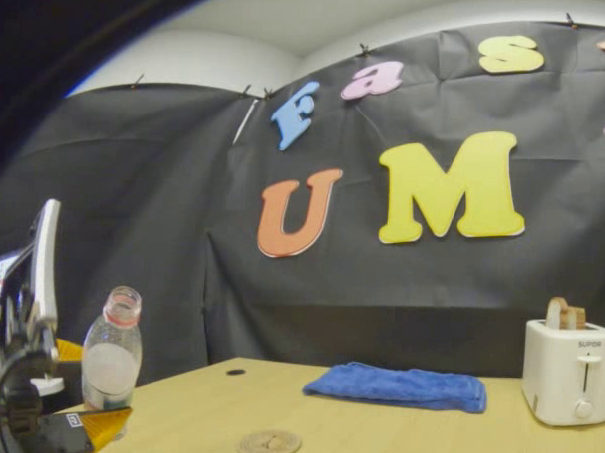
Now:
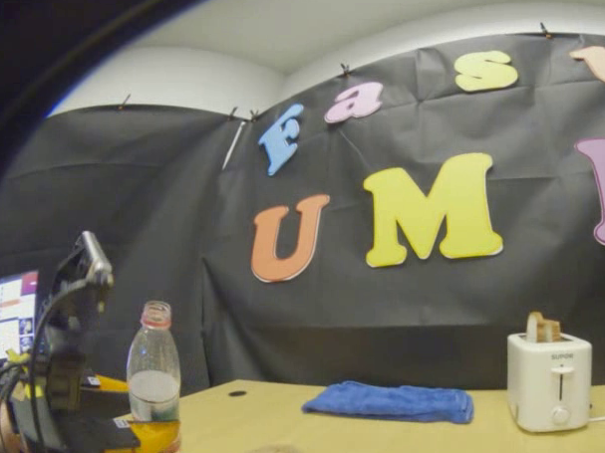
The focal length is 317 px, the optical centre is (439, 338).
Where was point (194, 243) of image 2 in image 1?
[200, 218]
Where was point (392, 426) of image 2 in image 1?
[399, 413]
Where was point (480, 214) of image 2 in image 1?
[502, 193]
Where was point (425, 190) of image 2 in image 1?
[444, 167]
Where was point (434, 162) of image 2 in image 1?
[454, 139]
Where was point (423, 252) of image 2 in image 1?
[439, 229]
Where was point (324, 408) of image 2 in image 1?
[327, 391]
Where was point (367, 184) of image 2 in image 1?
[383, 159]
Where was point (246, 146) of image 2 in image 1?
[258, 123]
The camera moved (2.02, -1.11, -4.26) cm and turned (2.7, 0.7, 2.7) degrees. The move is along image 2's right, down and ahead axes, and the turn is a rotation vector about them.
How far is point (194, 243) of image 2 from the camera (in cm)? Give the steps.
In image 1: (200, 218)
Lens distortion: too large to triangulate
Depth by eye: about 91.0 cm
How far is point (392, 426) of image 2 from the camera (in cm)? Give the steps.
In image 1: (399, 413)
Lens distortion: too large to triangulate
Depth by eye: about 56.3 cm
